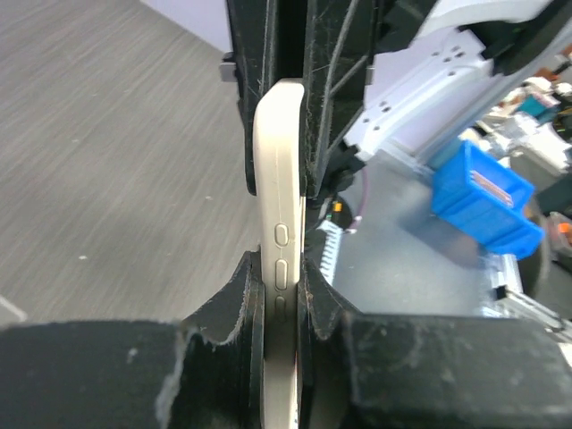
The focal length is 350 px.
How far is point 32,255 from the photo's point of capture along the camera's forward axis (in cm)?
37.8

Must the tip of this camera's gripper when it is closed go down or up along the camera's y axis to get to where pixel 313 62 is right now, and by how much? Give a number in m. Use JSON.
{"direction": "up", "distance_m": 0.070}

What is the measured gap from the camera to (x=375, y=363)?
33 millimetres

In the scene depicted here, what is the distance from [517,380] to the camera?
3.0 centimetres

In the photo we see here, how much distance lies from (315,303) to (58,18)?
70.0 centimetres

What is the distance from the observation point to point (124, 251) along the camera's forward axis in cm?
42.5

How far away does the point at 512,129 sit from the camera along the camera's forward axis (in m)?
0.857

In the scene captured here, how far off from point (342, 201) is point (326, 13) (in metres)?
0.543

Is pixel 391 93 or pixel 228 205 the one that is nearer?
pixel 391 93

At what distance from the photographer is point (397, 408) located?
2.9cm

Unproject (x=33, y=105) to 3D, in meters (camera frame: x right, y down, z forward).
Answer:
(-0.342, -0.149, 0.468)

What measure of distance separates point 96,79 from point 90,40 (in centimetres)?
8.9

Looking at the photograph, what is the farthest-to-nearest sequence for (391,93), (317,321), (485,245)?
(485,245)
(391,93)
(317,321)

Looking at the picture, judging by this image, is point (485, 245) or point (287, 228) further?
point (485, 245)

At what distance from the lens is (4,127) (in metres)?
0.435

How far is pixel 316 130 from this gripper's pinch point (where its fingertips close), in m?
0.058

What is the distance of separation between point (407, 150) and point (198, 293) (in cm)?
60.5

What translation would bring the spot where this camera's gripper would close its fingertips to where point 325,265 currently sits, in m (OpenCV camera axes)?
(0.065, 0.060, 0.406)

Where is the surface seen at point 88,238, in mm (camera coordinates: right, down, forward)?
(-235, 26, 414)

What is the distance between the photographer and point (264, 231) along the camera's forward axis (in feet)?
0.336

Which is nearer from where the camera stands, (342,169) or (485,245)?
(342,169)

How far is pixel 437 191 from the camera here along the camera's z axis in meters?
0.783

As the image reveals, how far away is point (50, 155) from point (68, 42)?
0.749 feet

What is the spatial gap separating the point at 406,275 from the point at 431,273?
0.071 m

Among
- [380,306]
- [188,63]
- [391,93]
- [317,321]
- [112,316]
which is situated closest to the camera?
[317,321]

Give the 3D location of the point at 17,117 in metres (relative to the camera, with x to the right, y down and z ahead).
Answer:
(-0.349, -0.128, 0.449)

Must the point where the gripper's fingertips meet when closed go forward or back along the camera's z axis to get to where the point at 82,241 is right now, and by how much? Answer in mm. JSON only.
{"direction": "forward", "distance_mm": 260}
